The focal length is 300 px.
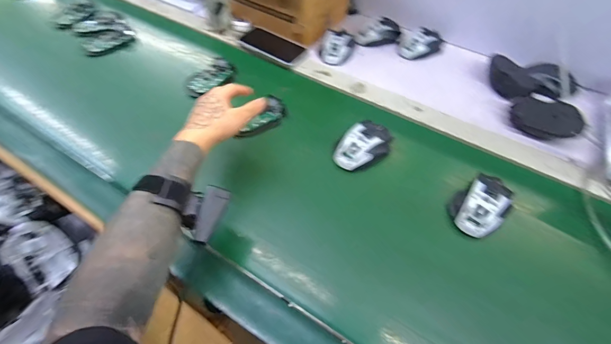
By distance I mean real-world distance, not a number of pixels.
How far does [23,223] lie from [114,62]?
0.42 metres

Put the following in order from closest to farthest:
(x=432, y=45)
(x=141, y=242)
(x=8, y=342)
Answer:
1. (x=141, y=242)
2. (x=8, y=342)
3. (x=432, y=45)

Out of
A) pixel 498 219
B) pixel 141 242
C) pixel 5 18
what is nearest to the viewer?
pixel 141 242

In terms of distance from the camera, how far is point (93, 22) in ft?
2.37

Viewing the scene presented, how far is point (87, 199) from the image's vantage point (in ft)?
1.47

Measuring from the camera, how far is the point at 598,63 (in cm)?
60.5

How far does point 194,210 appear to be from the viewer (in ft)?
1.14

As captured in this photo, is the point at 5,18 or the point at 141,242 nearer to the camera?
the point at 141,242

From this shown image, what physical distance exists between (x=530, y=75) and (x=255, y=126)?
0.58m

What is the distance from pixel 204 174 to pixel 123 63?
394 mm

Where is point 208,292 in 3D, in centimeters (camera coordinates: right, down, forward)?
(-12.5, 15.6, 38.3)

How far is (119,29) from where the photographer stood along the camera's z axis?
71.6cm

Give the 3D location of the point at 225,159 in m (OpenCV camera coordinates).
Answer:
(-0.142, -0.023, 0.528)

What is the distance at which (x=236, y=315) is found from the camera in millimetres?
375

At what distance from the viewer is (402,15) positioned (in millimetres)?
820

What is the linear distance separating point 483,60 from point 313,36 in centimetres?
38.8

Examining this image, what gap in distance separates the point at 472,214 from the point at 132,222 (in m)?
0.45

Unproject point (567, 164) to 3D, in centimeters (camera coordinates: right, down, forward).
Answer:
(46.5, -1.4, 52.6)

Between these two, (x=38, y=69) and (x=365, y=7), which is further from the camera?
(x=365, y=7)

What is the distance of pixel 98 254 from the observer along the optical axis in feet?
0.88

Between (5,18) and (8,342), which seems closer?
(8,342)

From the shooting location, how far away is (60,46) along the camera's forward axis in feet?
2.23

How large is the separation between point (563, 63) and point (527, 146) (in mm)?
266
